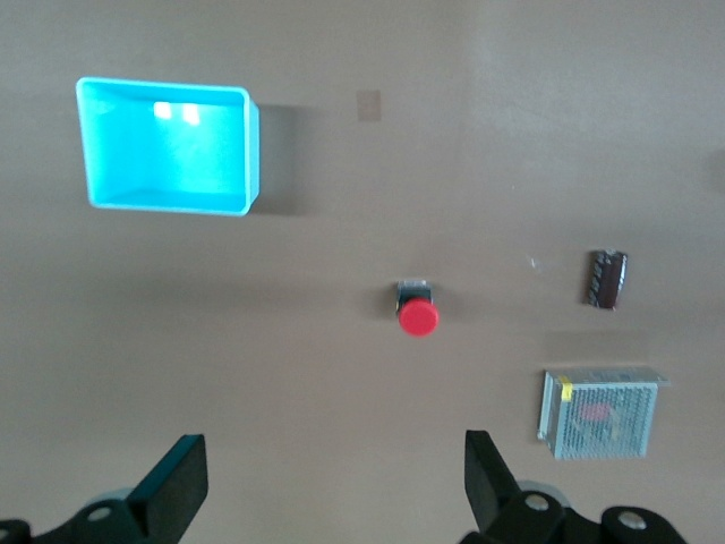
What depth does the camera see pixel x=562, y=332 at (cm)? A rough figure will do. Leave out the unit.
51
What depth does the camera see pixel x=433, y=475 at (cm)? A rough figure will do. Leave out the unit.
57
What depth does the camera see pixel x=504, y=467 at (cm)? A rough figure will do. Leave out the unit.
12
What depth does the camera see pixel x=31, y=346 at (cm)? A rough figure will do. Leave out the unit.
51
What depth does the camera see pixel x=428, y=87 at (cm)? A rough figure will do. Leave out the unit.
44
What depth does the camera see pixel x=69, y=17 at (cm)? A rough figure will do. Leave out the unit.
41
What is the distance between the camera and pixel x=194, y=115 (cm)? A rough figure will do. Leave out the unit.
44
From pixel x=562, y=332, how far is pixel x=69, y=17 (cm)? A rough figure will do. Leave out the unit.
61
